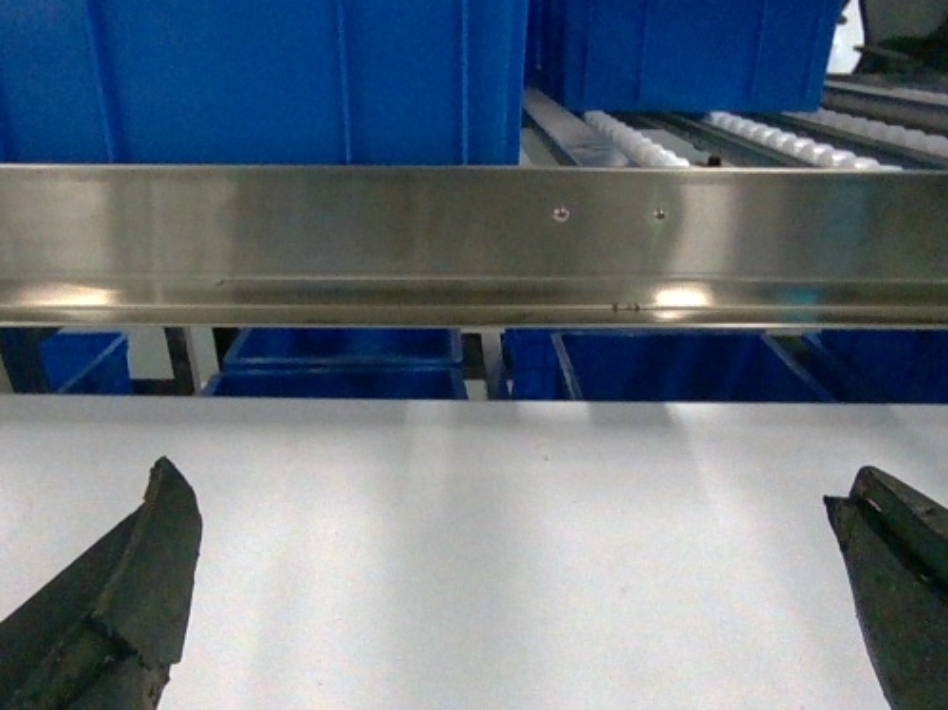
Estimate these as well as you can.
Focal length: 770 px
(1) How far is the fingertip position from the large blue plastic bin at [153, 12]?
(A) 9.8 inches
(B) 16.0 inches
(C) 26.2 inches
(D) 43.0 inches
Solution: (B) 16.0 inches
